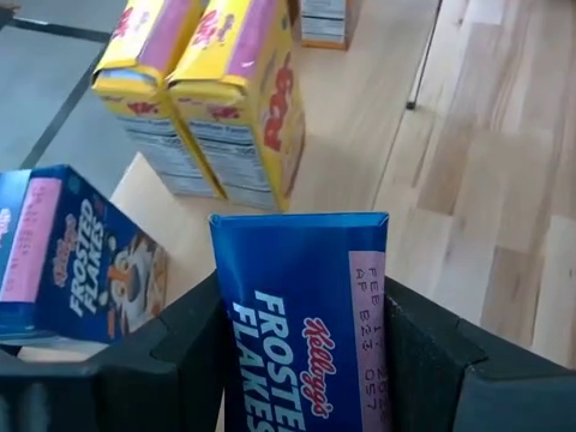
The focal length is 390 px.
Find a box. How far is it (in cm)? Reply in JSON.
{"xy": [306, 318], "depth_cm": 7.9}
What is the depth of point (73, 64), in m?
1.925
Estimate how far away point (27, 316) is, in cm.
14.3
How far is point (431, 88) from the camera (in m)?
0.480
